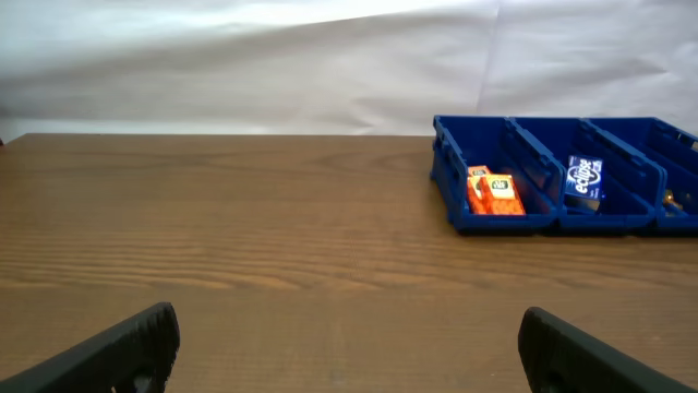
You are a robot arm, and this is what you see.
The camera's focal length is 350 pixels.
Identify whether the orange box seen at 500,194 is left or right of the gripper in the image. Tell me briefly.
Right, no doubt.
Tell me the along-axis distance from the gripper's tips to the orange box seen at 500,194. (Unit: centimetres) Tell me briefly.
Roughly 28.4 centimetres.
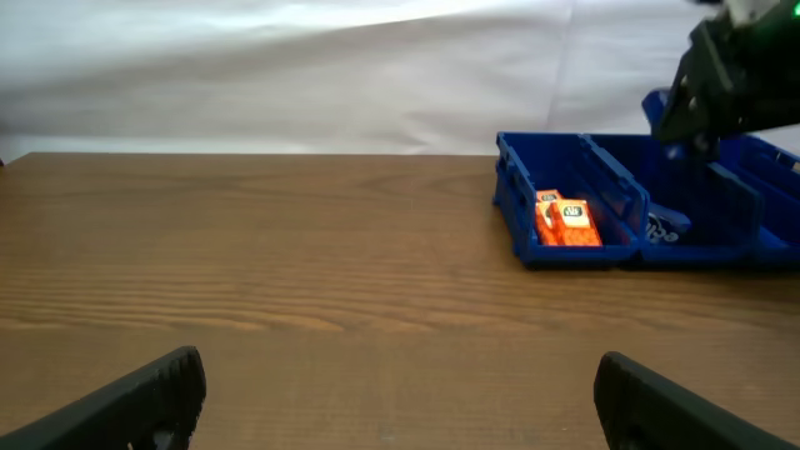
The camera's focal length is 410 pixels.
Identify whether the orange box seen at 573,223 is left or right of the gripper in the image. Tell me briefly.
Right, no doubt.
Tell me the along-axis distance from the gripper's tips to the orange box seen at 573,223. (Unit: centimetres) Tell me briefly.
Roughly 28.4 centimetres.
